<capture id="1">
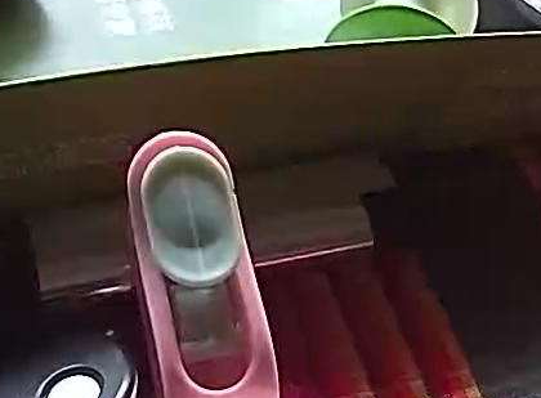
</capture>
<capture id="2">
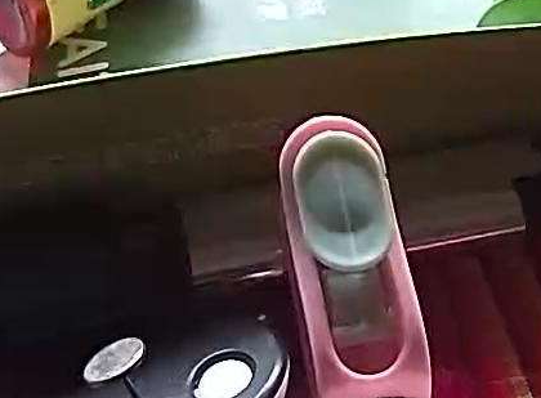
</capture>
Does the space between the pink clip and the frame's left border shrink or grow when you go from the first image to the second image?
grow
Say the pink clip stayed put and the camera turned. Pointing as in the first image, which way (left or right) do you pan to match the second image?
left
